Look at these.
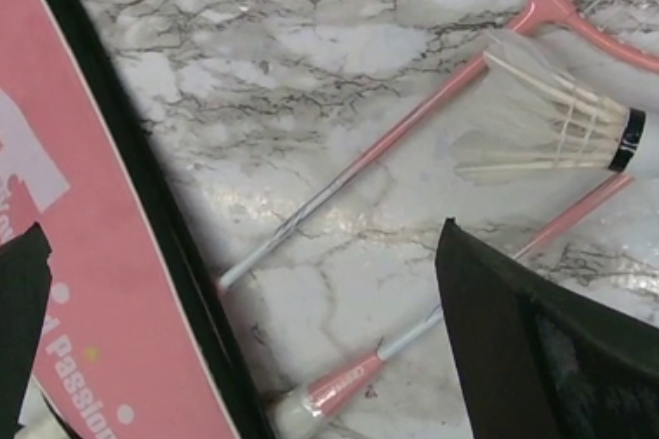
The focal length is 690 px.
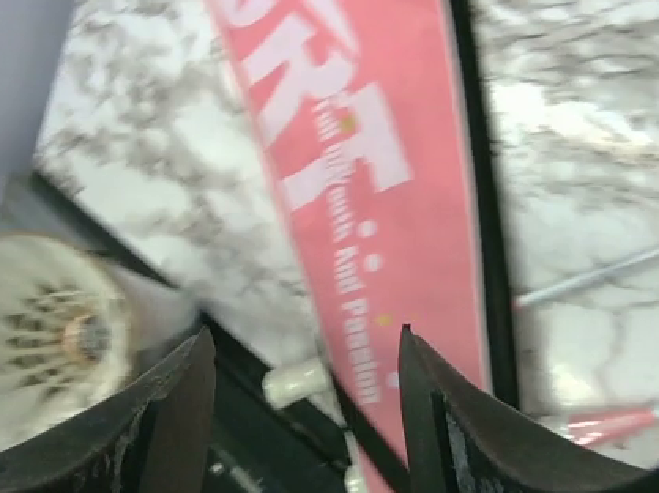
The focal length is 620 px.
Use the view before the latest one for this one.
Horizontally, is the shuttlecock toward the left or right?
Right
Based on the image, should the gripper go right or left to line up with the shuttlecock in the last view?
Left
